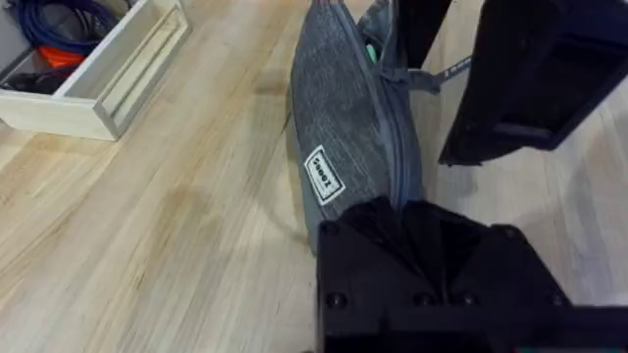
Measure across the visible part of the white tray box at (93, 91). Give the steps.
True span ~ 19.0 cm
Edges: (33, 131), (188, 30)
Span in pixels = sqrt((188 - 33)**2 + (131 - 30)**2) = 185 px
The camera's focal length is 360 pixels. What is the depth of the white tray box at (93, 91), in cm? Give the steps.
Depth = focal length * true span / span in pixels = 360 * 19.0 / 185 = 37.0 cm
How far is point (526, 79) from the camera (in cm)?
12.0
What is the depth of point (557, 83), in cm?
12.0
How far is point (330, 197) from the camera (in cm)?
22.7
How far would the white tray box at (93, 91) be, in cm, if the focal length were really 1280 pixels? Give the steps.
Depth = focal length * true span / span in pixels = 1280 * 19.0 / 185 = 131.5 cm
